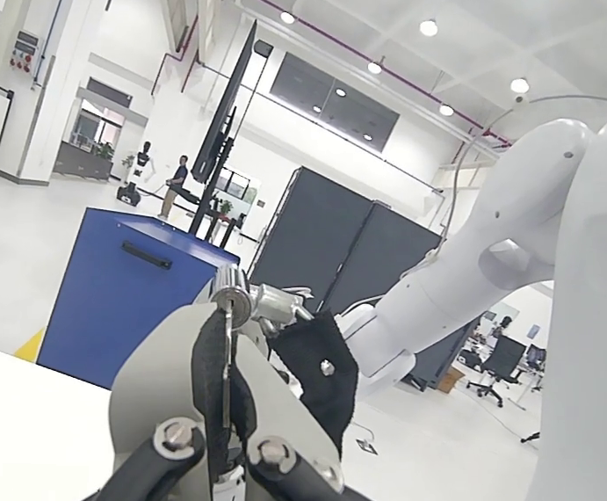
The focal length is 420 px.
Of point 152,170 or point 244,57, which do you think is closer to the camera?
point 244,57

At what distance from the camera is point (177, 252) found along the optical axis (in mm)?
1096

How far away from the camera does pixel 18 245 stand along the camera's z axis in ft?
10.06

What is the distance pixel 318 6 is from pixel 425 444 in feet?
20.34

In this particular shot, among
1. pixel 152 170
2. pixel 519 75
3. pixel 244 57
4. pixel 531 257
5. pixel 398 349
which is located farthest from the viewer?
pixel 152 170

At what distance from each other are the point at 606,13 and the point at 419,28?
84.33 inches

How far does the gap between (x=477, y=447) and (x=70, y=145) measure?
6829 mm

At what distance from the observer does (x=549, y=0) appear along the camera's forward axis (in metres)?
5.04

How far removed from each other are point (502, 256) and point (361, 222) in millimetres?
3700

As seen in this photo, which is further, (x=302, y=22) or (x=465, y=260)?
(x=302, y=22)

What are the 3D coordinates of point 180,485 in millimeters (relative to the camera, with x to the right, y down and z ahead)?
(-24, 46, 74)

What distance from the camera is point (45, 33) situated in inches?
188.78

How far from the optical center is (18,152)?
4.93 m

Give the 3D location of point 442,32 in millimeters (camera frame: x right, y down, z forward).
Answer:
(1715, -2699, 6184)

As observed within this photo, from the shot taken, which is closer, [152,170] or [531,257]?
[531,257]

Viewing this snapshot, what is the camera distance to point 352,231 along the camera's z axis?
4136 millimetres

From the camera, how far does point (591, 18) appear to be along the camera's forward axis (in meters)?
4.98

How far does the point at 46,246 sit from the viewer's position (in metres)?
3.40

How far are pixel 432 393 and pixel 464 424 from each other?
807 millimetres

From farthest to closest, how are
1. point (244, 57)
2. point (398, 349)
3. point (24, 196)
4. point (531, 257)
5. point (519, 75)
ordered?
point (519, 75), point (24, 196), point (244, 57), point (398, 349), point (531, 257)

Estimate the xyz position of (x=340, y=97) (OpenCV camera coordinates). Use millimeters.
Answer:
(536, -2333, 7264)

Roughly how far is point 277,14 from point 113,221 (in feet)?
23.88

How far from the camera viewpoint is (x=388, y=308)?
0.53m
